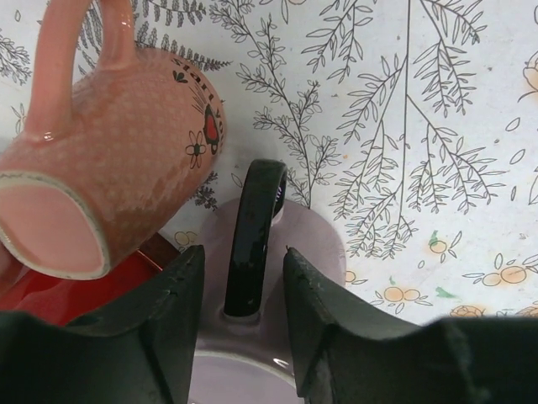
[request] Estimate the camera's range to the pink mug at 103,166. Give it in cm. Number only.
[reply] 10.8
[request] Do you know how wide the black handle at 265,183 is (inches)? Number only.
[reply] 0.5
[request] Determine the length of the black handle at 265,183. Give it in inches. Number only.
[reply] 2.5
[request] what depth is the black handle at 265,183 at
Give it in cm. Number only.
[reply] 14.3
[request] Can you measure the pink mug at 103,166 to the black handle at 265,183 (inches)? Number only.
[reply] 2.4
